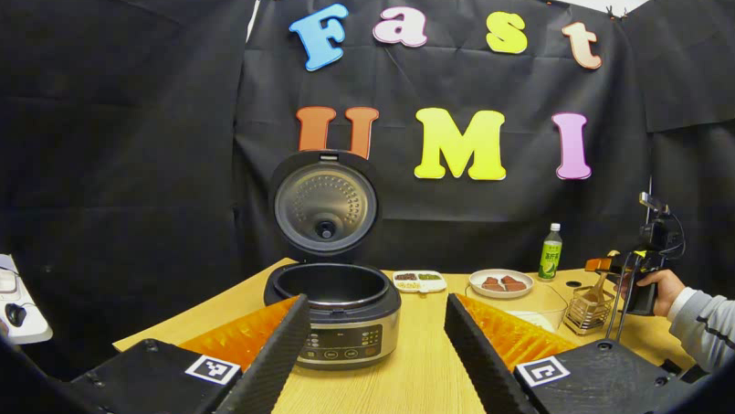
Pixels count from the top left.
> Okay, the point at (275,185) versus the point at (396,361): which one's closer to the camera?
The point at (396,361)
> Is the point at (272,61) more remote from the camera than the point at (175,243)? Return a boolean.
True
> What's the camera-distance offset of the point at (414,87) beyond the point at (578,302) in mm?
575 mm
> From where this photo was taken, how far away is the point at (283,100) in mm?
1114 mm
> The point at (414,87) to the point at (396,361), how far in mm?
1063 mm
